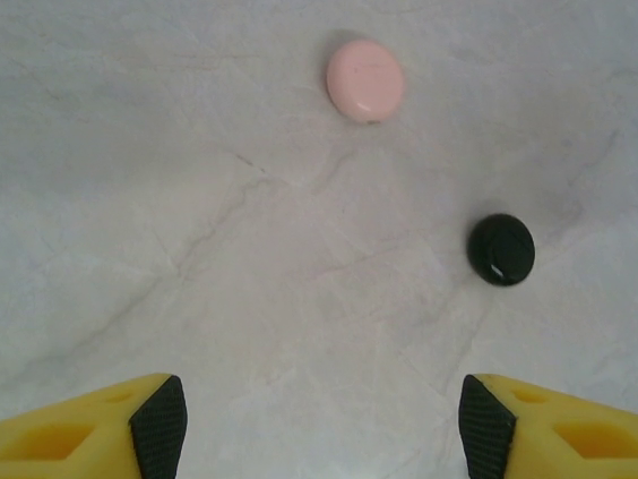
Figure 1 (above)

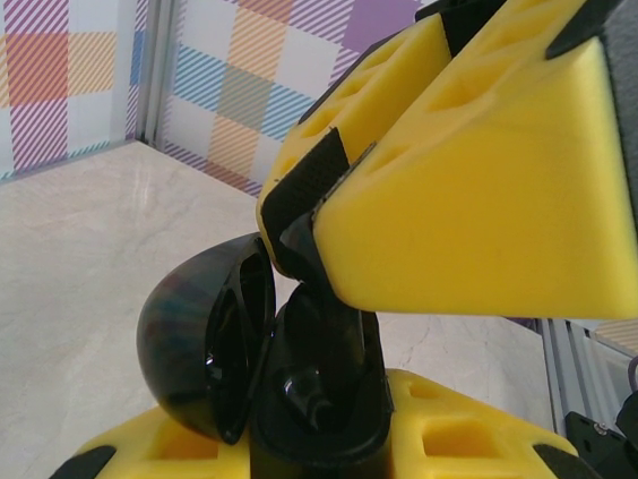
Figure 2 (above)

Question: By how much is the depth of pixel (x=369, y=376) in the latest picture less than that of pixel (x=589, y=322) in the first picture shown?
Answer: 26.9 cm

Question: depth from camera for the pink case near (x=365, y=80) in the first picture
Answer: approx. 25.6 cm

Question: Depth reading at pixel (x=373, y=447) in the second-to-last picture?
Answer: approx. 25.0 cm

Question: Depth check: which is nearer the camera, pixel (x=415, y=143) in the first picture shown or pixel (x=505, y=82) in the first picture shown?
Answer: pixel (x=415, y=143) in the first picture shown

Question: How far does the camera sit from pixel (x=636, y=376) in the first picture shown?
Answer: approx. 36.3 cm

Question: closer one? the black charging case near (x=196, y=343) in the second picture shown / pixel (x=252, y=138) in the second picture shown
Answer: the black charging case near (x=196, y=343) in the second picture shown

